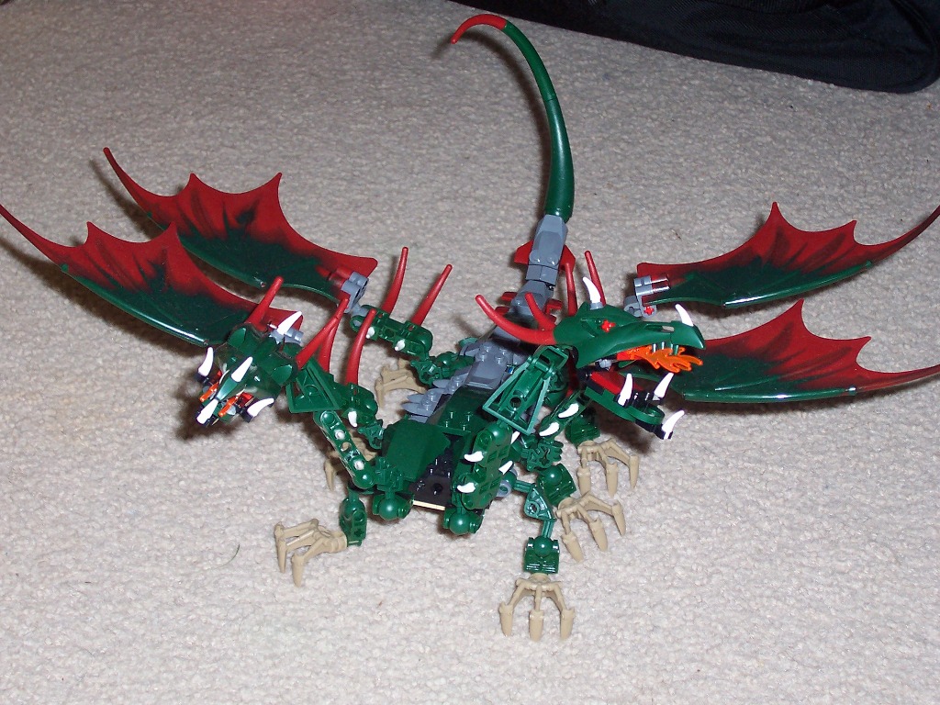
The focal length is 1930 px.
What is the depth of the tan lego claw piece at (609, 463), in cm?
95.3
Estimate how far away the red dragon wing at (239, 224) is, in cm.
94.3
